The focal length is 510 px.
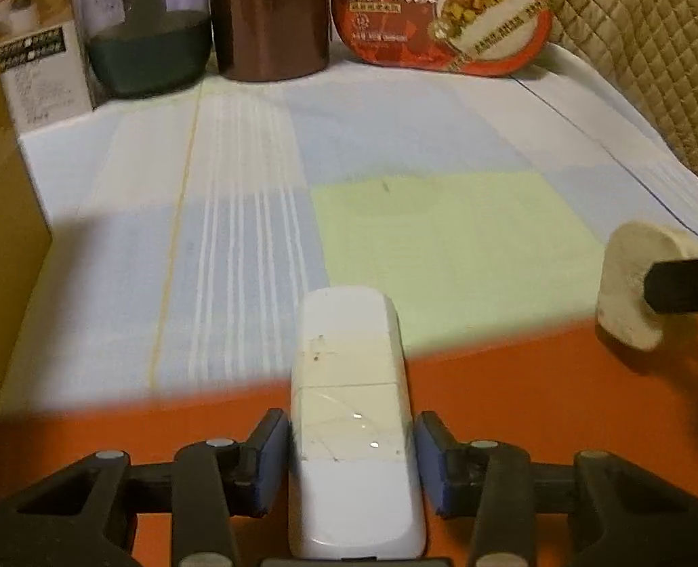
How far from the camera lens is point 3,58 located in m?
0.33

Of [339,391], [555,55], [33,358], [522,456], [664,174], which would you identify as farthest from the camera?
[555,55]

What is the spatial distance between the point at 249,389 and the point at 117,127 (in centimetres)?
29.5

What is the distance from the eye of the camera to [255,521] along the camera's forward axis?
0.14 meters

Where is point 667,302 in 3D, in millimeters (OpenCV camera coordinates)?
(99, 5, 135)

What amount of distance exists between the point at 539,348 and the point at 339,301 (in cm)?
8.4

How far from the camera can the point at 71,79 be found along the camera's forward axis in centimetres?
37.6

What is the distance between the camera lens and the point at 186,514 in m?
0.07

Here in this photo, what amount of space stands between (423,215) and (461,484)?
18.6 centimetres

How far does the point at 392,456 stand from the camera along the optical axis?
0.14m

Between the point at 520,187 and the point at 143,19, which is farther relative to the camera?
the point at 143,19

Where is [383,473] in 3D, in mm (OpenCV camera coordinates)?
(9, 53, 134)

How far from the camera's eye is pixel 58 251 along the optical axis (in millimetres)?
248

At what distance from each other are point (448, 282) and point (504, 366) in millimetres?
51

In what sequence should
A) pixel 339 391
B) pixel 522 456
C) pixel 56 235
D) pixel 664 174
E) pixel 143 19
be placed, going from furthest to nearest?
pixel 143 19, pixel 664 174, pixel 56 235, pixel 339 391, pixel 522 456

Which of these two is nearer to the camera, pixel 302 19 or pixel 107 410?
pixel 107 410

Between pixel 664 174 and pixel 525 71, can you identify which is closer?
pixel 664 174

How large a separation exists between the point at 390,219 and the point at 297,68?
0.796ft

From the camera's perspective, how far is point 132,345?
0.20 meters

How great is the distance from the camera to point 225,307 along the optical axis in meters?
0.21

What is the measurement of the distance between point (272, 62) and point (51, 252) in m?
0.27

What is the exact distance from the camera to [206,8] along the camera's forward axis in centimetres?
41.0

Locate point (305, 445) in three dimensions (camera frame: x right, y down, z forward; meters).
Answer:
(-0.013, 0.047, 0.142)
